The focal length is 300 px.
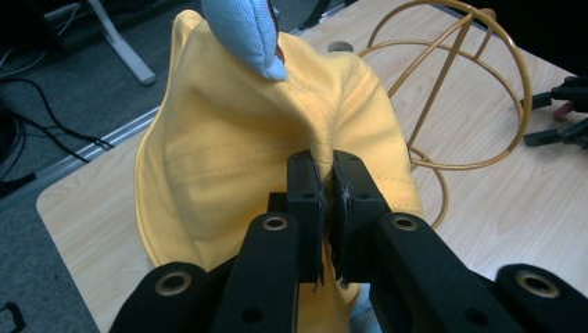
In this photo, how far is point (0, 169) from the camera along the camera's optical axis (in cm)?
116.3

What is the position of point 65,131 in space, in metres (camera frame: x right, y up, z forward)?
(-0.970, 0.152, 1.269)

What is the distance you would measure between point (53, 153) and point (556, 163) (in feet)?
5.12

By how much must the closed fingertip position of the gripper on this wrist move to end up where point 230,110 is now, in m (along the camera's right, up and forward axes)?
(-0.032, 0.019, 0.021)

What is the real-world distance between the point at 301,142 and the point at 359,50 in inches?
20.46

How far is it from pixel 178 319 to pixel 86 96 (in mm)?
1661

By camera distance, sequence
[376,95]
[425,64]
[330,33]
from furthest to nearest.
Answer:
[330,33], [425,64], [376,95]

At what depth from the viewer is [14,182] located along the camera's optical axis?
3.693 feet

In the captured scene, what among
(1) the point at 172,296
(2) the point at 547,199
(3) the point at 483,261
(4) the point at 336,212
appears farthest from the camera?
(2) the point at 547,199

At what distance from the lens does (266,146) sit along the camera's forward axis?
0.13 meters

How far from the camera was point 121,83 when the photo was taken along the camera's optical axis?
142.2 cm

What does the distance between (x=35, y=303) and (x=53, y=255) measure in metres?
0.14

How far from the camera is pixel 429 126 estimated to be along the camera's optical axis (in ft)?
1.57

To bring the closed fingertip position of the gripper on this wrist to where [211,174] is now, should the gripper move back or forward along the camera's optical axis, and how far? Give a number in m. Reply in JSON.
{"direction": "forward", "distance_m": 0.031}

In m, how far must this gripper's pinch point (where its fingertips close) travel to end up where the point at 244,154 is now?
0.04

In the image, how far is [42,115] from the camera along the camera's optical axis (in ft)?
4.31

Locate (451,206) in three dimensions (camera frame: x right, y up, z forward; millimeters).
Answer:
(214, -53, 408)

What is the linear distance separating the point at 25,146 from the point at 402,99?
1469 millimetres

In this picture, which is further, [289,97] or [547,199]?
[547,199]

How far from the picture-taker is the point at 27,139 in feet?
4.08

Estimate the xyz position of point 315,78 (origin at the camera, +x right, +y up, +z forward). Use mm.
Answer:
(9, 37, 126)

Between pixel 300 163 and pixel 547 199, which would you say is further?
pixel 547 199

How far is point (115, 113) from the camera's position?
132.6cm

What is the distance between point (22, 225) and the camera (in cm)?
103.7

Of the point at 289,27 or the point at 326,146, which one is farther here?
the point at 289,27

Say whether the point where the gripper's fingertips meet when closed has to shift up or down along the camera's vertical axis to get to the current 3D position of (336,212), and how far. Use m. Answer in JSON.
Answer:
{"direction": "down", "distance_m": 0.019}

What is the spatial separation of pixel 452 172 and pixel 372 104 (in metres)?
0.34
